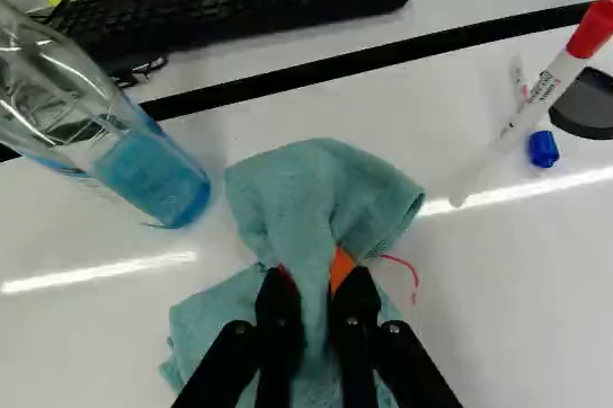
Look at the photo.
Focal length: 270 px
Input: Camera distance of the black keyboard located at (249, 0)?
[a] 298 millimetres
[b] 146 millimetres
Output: a
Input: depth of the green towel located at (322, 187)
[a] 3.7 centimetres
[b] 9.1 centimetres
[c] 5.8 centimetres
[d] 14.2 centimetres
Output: d
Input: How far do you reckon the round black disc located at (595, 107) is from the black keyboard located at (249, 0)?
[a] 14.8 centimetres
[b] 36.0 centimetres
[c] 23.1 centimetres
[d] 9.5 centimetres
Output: b
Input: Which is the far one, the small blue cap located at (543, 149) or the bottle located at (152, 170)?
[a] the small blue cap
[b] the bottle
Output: a
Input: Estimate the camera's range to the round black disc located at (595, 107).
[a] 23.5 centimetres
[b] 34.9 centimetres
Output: a
